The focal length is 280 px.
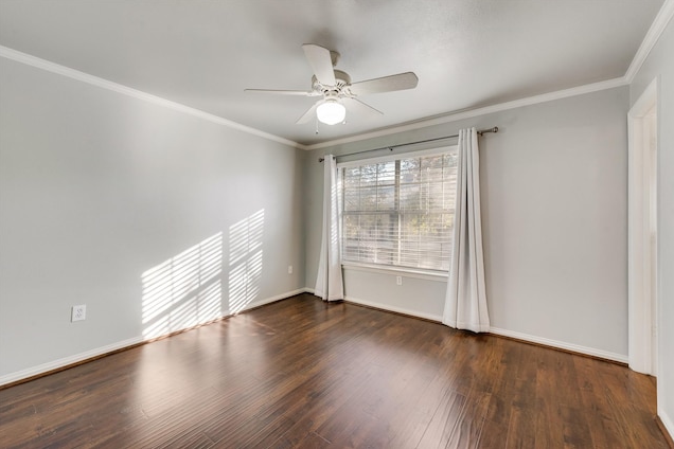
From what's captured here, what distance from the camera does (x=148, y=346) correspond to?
271cm

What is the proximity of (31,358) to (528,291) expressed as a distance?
4377mm

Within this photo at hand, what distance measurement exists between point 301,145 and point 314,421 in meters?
3.87

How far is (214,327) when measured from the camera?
3223 millimetres

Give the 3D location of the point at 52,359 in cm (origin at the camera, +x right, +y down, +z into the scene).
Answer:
(-230, 109, 224)

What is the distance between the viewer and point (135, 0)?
5.24 ft

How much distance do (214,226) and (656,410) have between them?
4.09 m

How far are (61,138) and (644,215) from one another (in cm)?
476

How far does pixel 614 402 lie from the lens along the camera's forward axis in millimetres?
1875

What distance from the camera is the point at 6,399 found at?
189 centimetres

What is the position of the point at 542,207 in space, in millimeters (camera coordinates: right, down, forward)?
(2039, -175, 2754)

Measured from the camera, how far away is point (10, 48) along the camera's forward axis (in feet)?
6.61

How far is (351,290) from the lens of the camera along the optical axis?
4.18m

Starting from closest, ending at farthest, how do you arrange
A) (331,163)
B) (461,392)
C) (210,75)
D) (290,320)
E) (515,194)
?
1. (461,392)
2. (210,75)
3. (515,194)
4. (290,320)
5. (331,163)

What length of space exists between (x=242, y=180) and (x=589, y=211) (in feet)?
12.5

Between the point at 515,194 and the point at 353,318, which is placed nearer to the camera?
the point at 515,194

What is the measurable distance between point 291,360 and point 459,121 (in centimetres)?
315

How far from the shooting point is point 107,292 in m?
2.52

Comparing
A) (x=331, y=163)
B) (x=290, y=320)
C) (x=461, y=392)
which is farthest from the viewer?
(x=331, y=163)

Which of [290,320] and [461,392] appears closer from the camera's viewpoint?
[461,392]

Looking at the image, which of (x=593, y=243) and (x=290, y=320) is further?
(x=290, y=320)

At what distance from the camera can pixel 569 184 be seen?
2.63m

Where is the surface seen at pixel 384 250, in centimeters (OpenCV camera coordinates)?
(66, 37, 391)
